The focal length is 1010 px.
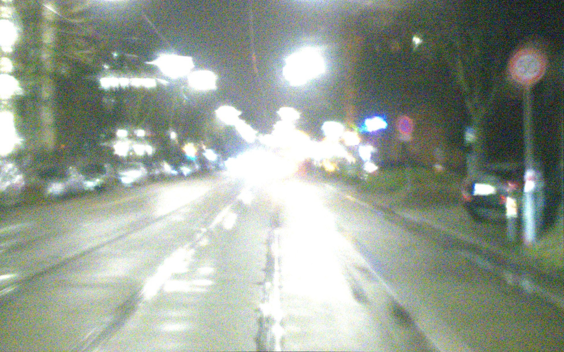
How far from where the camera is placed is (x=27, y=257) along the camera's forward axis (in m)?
15.1

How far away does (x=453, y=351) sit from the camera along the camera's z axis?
7.98 metres

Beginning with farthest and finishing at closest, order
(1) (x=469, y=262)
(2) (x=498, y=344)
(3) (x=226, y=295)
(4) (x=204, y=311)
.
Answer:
(1) (x=469, y=262), (3) (x=226, y=295), (4) (x=204, y=311), (2) (x=498, y=344)

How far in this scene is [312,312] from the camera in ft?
33.0

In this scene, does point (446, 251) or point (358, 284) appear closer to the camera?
point (358, 284)

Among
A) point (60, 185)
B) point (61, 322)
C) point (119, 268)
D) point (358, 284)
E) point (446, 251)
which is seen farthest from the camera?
point (60, 185)

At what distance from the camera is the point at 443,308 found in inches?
407

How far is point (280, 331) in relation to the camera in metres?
8.87

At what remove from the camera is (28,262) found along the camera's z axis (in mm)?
14556

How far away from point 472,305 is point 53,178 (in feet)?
110

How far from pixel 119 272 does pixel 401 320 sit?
4.91m

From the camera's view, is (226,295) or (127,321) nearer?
(127,321)

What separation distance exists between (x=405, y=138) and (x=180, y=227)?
48.0 feet

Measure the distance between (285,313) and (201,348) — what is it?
191cm

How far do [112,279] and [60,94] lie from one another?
3550 centimetres

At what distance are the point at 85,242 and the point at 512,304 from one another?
31.4 ft

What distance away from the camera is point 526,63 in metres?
17.7

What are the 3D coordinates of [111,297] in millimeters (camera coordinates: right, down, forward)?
(-1808, 1335, 10816)

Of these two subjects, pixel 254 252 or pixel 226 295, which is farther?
pixel 254 252

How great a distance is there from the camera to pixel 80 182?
42.3 m

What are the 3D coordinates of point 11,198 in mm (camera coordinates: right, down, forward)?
(-8606, 836, 32277)

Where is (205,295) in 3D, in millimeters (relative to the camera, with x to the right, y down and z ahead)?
(-801, 1313, 10794)

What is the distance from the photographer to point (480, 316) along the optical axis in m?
9.87
